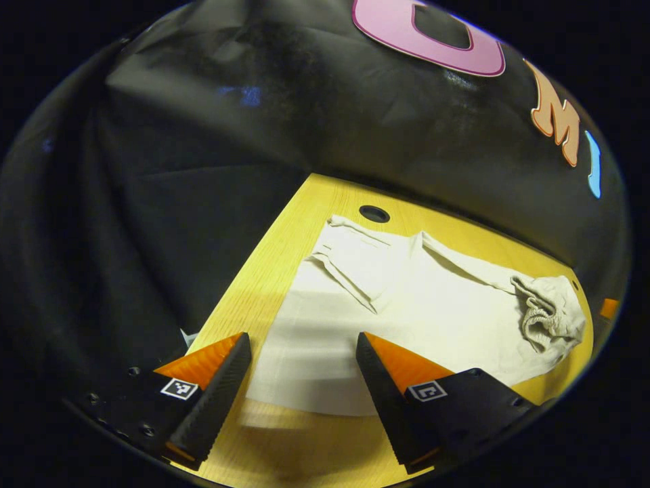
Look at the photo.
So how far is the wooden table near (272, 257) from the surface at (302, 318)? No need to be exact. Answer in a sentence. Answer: The actual distance between the wooden table near (272, 257) and the surface at (302, 318) is close to 83 millimeters.
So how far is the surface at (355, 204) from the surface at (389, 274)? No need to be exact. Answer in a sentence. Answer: The actual distance between the surface at (355, 204) and the surface at (389, 274) is close to 180 millimeters.
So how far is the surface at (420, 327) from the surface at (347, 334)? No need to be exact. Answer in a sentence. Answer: The actual distance between the surface at (420, 327) and the surface at (347, 334) is close to 71 millimeters.
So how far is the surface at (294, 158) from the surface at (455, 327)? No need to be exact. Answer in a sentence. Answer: The actual distance between the surface at (294, 158) and the surface at (455, 327) is close to 399 millimeters.
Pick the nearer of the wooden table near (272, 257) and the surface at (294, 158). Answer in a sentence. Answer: When the wooden table near (272, 257) and the surface at (294, 158) are compared by distance to the camera, the closer is the wooden table near (272, 257).
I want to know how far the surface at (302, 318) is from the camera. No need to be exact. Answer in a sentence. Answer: From the lens, the surface at (302, 318) is about 161 millimeters away.
